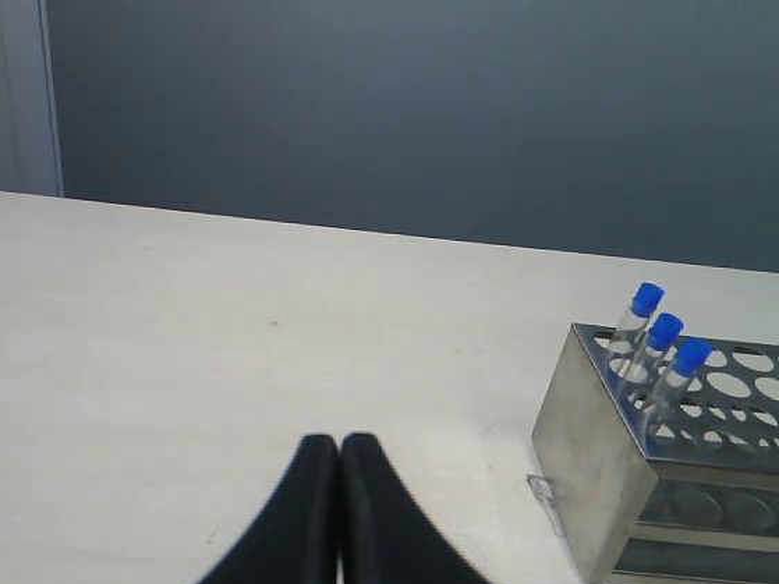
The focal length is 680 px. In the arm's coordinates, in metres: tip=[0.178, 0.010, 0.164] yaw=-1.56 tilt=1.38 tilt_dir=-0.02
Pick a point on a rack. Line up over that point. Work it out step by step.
Rack: pixel (612, 467)
Going straight down, the gripper lands: below the picture
Error right in the picture ≈ 0.159 m
Error up in the picture ≈ 0.162 m
Picture right, in the arm's axes = (cos(yaw), sin(yaw)) = (cos(-1.56), sin(-1.56)) = (0.011, -1.000)
Picture up, in the arm's axes = (-sin(yaw), cos(yaw)) = (1.000, 0.011)
Move = error right × picture right + error up × picture up = 0.159 × (0.011, -1.000) + 0.162 × (1.000, 0.011) = (0.164, -0.157) m
Target = tip + move = (0.178, 0.010) + (0.164, -0.157) = (0.342, -0.147) m
Length of the move = √(0.164² + (-0.157)²) = 0.227 m
Already lined up (within 0.02 m)? 0.227 ≥ 0.02, so no
